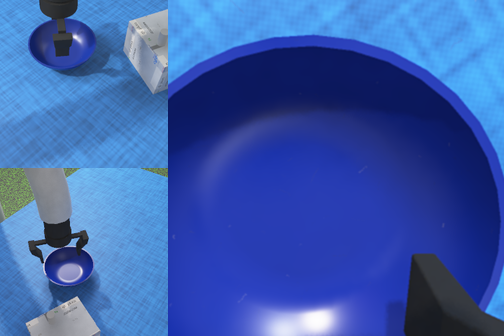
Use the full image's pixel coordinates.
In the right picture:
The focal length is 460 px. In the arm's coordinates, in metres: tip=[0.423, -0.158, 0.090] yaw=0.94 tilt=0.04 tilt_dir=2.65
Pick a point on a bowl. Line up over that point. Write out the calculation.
Bowl: pixel (297, 199)
Going straight down, the gripper lands at: (253, 201)
Offset right in the image ≈ 0.017 m
Offset up in the image ≈ 0.000 m
Image right, in the arm's axes = (cos(yaw), sin(yaw)) = (cos(0.94), sin(0.94)) = (0.590, 0.808)
Image up, in the arm's axes = (-sin(yaw), cos(yaw)) = (-0.808, 0.590)
Move = offset right * image right + offset up * image up = 0.017 * (0.590, 0.808) + 0.000 * (-0.808, 0.590) = (0.010, 0.014) m
New position = tip + move = (0.423, -0.158) + (0.010, 0.014) = (0.433, -0.144) m
Distance to move = sqrt(0.010^2 + 0.014^2) = 0.017 m
Already lined up (within 0.02 m)? 0.017 < 0.02, so yes
